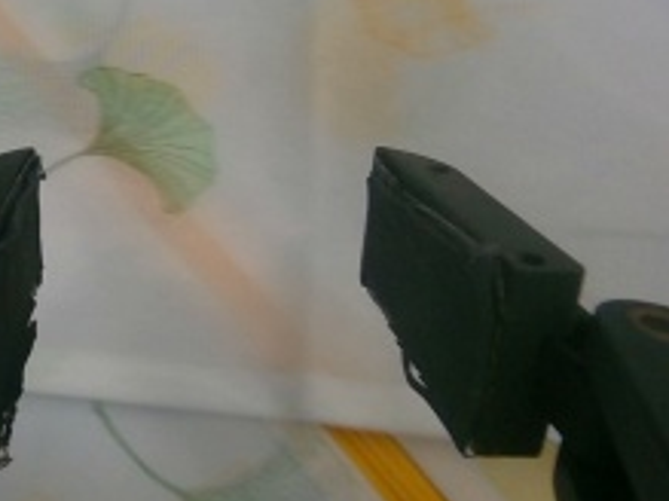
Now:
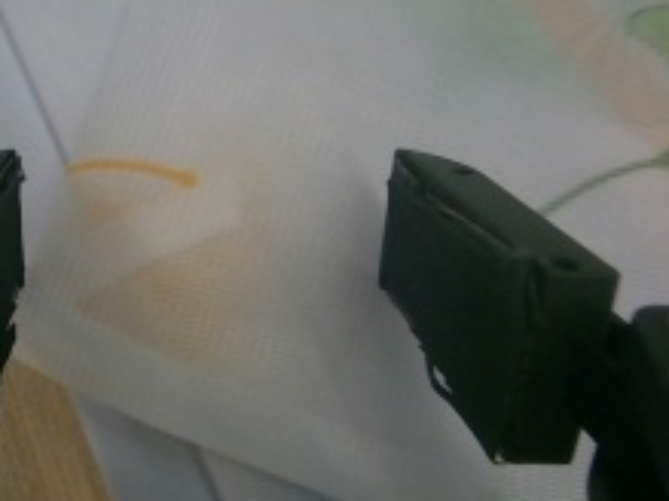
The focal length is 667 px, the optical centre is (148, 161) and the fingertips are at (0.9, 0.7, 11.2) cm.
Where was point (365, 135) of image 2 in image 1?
out of view
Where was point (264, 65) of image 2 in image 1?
out of view
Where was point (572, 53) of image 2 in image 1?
[47, 103]
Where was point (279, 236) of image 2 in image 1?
out of view
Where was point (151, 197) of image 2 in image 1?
out of view
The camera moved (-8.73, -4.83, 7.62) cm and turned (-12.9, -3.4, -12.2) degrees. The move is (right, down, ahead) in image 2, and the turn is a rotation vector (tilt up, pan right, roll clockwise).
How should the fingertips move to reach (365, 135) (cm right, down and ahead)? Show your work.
Match in image 1: out of view, so can't triangulate
Depth by eye ≈ 11.8 cm
Right of the camera = (x − centre x) × depth / focal length = (365 − 148) × 11.8 / 667 = 3.8 cm
Down from the camera = (y − centre y) × depth / focal length = (135 − 161) × 11.8 / 667 = -0.5 cm
From the fingertips = (right, down, depth) − fingertips = (3.8, -0.5, 11.8) − (0.9, 0.7, 11.2) = (2.9, -1.2, 0.6) cm
Between the fingers? maybe
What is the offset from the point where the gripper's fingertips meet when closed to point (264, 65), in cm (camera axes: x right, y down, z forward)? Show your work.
Match in image 1: out of view, so can't triangulate
Depth by eye ≈ 12.4 cm
Right of the camera = (x − centre x) × depth / focal length = (264 − 148) × 12.4 / 667 = 2.2 cm
Down from the camera = (y − centre y) × depth / focal length = (65 − 161) × 12.4 / 667 = -1.8 cm
From the fingertips = (right, down, depth) − fingertips = (2.2, -1.8, 12.4) − (0.9, 0.7, 11.2) = (1.3, -2.5, 1.2) cm
Between the fingers? no
